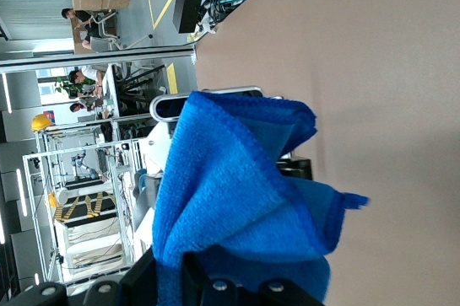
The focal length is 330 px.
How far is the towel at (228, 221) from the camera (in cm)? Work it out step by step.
True span ≈ 8.2 cm
Edge pixels: (154, 214), (340, 233)
Apparent span = √((340 - 154)² + (233 - 214)²) = 187 px
Depth = focal length × true span / apparent span = 330 × 8.2 / 187 = 14.5 cm
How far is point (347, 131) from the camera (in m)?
0.725
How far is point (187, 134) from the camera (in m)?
0.141
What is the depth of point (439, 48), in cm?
51.9
